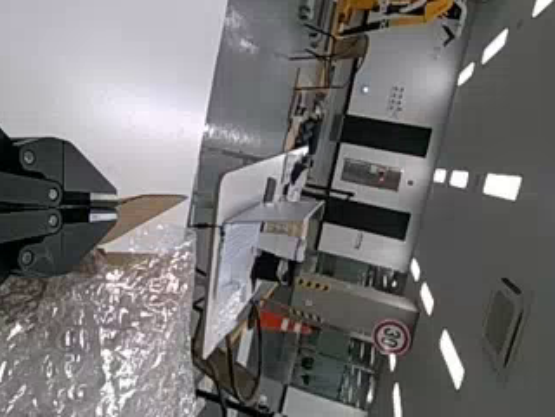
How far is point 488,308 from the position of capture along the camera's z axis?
166.51 inches

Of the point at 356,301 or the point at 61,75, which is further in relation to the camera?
the point at 356,301

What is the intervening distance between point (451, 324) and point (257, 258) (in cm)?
493.5

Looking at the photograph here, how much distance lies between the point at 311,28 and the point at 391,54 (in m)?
5.83

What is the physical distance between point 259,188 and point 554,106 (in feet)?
13.36

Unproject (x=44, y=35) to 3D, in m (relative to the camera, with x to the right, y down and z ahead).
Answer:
(-0.189, -0.140, 0.296)

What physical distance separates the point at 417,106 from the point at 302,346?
720.7cm

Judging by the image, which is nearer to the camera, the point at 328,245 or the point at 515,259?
the point at 515,259

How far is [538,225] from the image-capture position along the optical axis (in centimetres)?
366.8

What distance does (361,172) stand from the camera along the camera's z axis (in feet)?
32.24

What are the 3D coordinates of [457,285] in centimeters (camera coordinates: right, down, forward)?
(267.9, 115.6, 566.6)

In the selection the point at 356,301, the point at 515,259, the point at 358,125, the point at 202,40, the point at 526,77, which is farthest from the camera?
the point at 358,125

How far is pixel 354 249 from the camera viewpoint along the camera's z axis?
10.08 meters

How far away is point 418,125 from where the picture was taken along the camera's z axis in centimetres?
937.3

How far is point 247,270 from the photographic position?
1391mm

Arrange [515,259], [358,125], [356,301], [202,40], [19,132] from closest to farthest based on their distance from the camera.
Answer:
[19,132] → [202,40] → [515,259] → [356,301] → [358,125]

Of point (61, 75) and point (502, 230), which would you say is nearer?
point (61, 75)

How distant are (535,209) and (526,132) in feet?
4.02

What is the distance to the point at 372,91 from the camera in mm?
9502

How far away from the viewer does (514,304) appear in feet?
12.08

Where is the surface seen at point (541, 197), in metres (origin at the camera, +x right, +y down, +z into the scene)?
(2.599, -0.111, 3.732)

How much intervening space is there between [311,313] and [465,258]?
359.1 cm

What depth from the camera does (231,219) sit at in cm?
110.0
